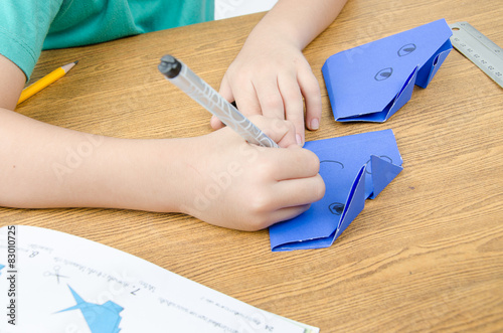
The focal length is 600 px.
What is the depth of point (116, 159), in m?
0.420
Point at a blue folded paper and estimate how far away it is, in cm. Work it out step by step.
Location: (343, 188)
Edge pixels: (276, 251), (390, 130)
Span in pixels = sqrt((390 - 276)^2 + (251 - 130)^2) = 166 px
Actual span: about 10.7 cm
Distance = focal length * actual span / span in pixels = 600 * 10.7 / 166 = 38.7 cm
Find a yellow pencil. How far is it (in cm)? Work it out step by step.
Location: (45, 81)
Edge pixels: (17, 101), (77, 61)
Span in pixels = sqrt((77 - 17)^2 + (101 - 61)^2) = 72 px
Actual span: about 6.1 cm
Distance = focal length * actual span / span in pixels = 600 * 6.1 / 72 = 50.8 cm
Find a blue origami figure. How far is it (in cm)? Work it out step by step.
Location: (384, 72)
Edge pixels: (330, 103), (452, 33)
Span in pixels = sqrt((452 - 330)^2 + (103 - 33)^2) = 141 px
Actual span: about 10.6 cm
Distance = focal length * actual span / span in pixels = 600 * 10.6 / 141 = 45.1 cm
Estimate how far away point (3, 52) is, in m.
0.459
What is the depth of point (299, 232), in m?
0.376
